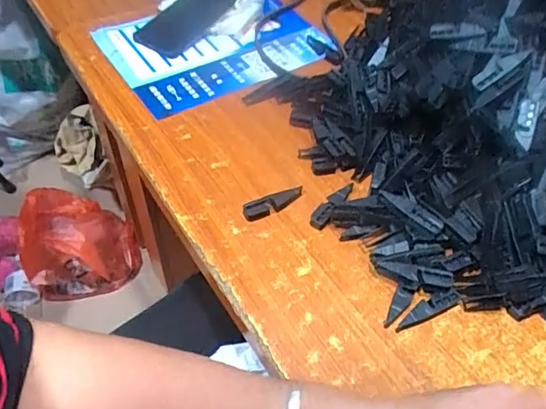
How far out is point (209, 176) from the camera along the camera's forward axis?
0.518m

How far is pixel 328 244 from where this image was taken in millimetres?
469

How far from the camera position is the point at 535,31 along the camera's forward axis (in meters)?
0.501

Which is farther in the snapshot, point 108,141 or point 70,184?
point 70,184

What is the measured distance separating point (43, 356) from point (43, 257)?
0.825 metres

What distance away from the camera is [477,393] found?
0.876 feet

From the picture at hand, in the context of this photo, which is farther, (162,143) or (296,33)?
(296,33)

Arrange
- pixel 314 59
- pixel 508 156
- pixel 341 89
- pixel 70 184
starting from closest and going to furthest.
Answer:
pixel 508 156, pixel 341 89, pixel 314 59, pixel 70 184

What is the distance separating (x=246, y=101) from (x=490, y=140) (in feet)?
0.937

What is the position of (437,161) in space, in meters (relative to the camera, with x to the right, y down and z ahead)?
(0.163, -0.043, 0.481)

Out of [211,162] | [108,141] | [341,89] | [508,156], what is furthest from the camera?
[108,141]

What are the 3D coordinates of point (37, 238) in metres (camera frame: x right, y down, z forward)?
(-0.482, 0.069, 0.993)

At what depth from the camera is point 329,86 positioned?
1.980 feet

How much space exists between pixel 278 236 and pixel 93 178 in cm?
75.5

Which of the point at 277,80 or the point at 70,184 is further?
the point at 70,184

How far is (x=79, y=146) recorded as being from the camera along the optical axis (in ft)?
3.601

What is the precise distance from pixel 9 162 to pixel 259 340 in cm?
112.9

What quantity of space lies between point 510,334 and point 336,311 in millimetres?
151

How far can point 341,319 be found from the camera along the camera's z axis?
41.6 cm

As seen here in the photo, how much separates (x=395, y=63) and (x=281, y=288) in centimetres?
31.2

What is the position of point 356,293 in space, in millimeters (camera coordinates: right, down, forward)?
(75, 79, 435)

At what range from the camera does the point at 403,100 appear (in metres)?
0.527

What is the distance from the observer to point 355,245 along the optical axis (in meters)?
0.466
